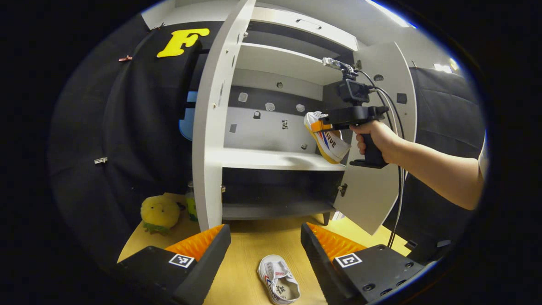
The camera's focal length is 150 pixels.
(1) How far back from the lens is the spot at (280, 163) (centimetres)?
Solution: 47.8 cm
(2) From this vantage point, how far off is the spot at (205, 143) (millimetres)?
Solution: 146 mm
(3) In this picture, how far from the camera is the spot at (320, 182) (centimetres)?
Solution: 68.4 cm
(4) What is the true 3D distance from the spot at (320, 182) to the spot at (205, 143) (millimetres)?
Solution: 647 mm
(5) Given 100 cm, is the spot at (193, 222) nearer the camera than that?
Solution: Yes
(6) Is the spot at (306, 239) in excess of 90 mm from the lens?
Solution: Yes
